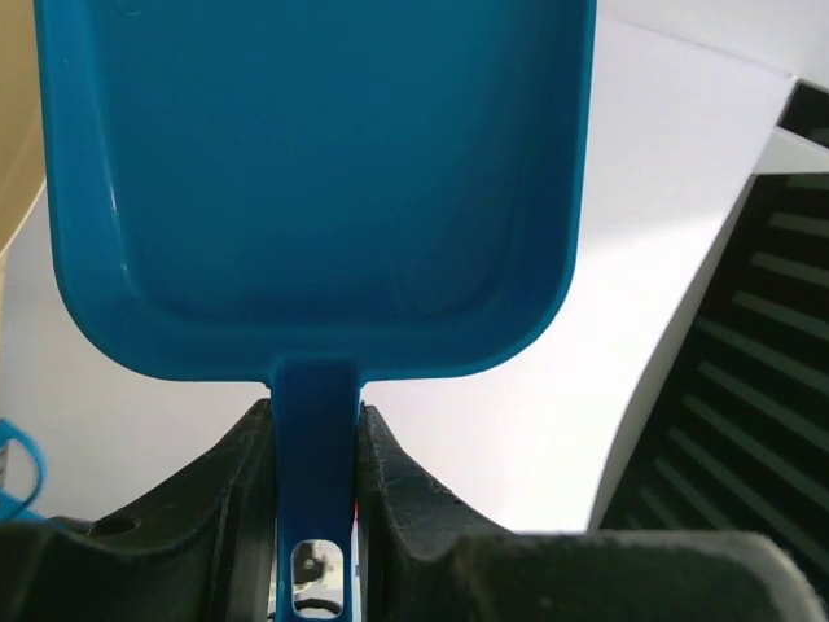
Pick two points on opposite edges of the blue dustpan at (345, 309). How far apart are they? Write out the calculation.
True size ≈ 10.7 cm
Edges: (69, 309), (556, 309)
Apparent size = 556 - 69 = 487 px
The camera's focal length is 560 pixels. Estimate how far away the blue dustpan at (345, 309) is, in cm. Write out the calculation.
Depth = focal length * true size / apparent size = 560 * 10.7 / 487 = 12.3 cm
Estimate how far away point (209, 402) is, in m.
0.78
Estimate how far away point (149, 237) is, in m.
0.14
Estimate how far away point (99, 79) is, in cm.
13.0
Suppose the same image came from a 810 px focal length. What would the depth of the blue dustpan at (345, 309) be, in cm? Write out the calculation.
Depth = focal length * true size / apparent size = 810 * 10.7 / 487 = 17.8 cm
